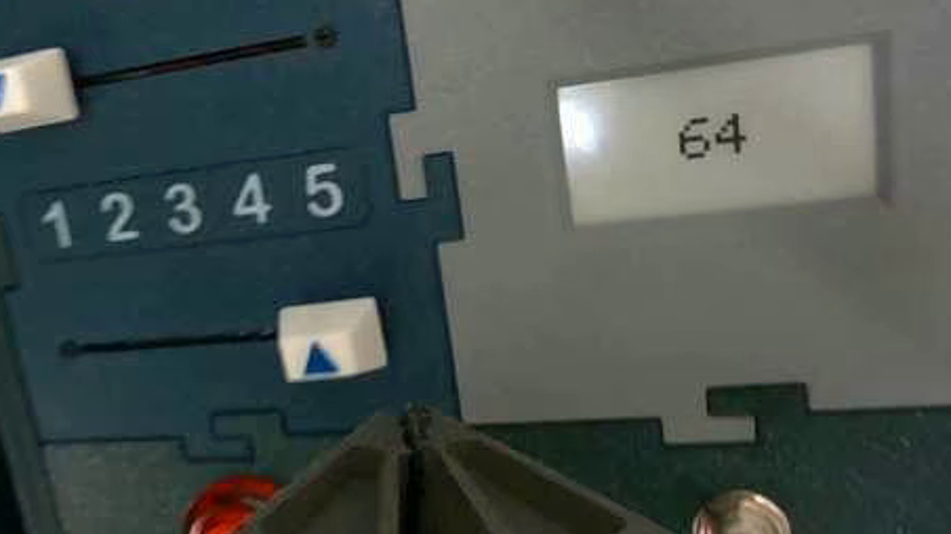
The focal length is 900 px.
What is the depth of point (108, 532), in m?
0.207
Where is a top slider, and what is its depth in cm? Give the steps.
Pixel: (17, 93)
Edges: (9, 57), (25, 128)
Span in the image = √((25 - 9)² + (128 - 57)²) = 73 px
Real span ≈ 1.4 cm
Depth = focal length × real span / span in the image = 900 × 1.4 / 73 = 17.3 cm
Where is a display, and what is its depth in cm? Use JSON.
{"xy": [720, 135], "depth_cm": 15.0}
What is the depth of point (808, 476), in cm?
16.0
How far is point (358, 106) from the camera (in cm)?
16.5
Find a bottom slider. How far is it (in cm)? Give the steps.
Pixel: (329, 337)
Edges: (278, 347), (382, 334)
Span in the image = √((382 - 278)² + (347 - 334)²) = 105 px
Real span ≈ 1.9 cm
Depth = focal length × real span / span in the image = 900 × 1.9 / 105 = 16.3 cm
